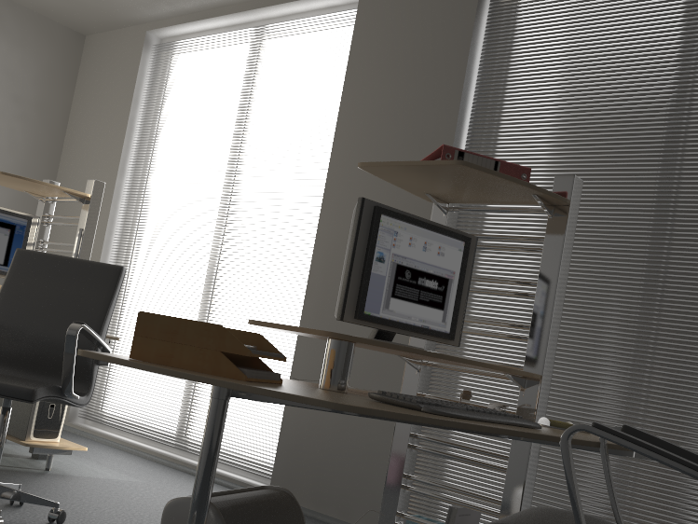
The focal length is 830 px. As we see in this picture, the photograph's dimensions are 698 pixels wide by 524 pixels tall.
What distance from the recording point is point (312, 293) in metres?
4.55

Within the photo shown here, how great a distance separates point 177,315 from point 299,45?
1.92 meters

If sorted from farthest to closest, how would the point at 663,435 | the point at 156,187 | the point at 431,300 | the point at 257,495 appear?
the point at 156,187
the point at 663,435
the point at 431,300
the point at 257,495

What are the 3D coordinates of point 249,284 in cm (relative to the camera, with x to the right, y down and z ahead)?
(-62, 14, 513)

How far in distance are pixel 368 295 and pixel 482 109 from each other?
6.60 ft

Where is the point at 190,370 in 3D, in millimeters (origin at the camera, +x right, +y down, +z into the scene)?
(-366, 251, 1889)

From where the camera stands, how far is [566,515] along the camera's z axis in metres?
1.99

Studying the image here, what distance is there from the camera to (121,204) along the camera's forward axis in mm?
5931

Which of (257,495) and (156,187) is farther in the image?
(156,187)

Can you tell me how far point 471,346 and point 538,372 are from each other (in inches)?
48.5

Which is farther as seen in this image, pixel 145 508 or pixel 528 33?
pixel 528 33

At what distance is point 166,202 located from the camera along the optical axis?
5619 mm

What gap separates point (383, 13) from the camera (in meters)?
4.65

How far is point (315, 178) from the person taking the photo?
16.3 ft

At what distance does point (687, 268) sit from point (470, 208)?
103 centimetres

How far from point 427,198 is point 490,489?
1483 millimetres

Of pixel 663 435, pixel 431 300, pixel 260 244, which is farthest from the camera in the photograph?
pixel 260 244

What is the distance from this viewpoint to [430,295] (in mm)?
2647

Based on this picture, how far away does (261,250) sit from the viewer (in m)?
4.96

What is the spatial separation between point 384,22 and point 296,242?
1.31 m

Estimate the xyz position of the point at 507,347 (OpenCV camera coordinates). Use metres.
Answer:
(0.73, 0.40, 3.84)

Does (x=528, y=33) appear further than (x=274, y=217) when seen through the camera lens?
No

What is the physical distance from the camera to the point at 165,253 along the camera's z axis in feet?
18.2
